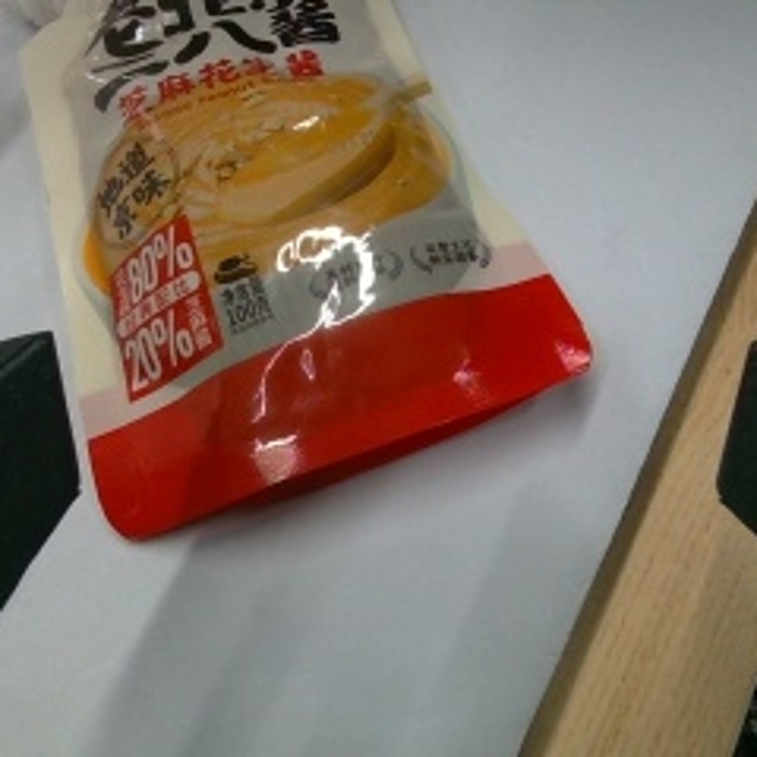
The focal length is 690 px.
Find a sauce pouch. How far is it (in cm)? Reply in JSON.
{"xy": [298, 269], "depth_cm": 12.0}
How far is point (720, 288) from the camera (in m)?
0.135
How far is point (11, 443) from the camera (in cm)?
7.7
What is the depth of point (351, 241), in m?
0.122
